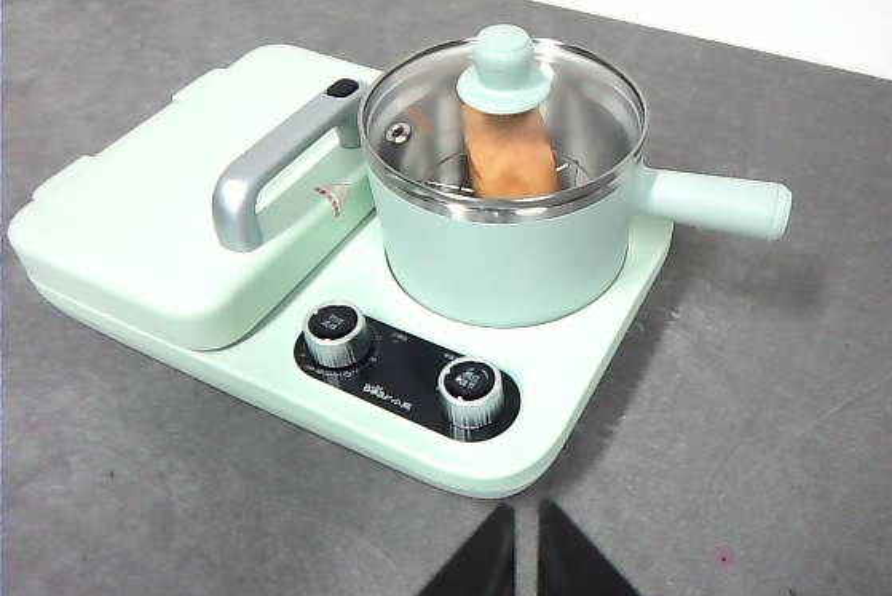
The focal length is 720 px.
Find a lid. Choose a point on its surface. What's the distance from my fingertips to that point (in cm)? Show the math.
Where the fingertips would meet: at (529, 526), depth: about 12.3 cm
Lid: at (501, 69), depth: about 35.9 cm
Ahead = object depth - fingertip depth = 35.9 - 12.3 = 23.6 cm
Right of the fingertips: about -1.2 cm
Down from the fingertips: about -17.1 cm
Total distance = sqrt(ahead^2 + right^2 + down^2) = sqrt(23.6^2 + (-1.2)^2 + (-17.1)^2) = 29.2 cm
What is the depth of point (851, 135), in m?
0.627
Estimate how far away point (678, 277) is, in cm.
52.0
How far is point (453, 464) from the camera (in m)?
0.359
